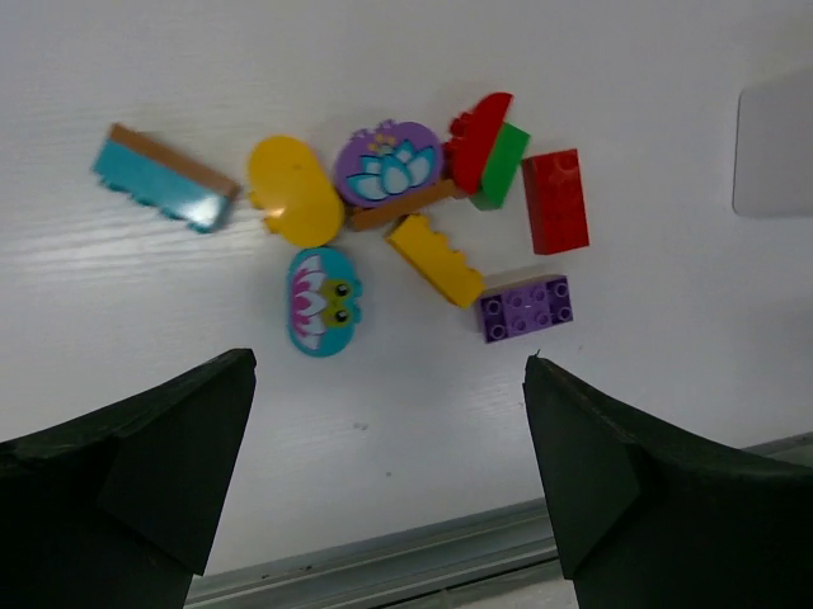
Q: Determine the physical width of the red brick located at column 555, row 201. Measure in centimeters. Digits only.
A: 3.5
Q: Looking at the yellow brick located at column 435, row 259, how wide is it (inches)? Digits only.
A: 0.9
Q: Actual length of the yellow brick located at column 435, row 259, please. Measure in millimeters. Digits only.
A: 65
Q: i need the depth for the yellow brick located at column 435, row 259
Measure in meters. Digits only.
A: 0.292
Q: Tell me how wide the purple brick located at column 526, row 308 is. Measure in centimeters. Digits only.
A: 3.3
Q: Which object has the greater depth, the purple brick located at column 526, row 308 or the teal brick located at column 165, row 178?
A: purple brick
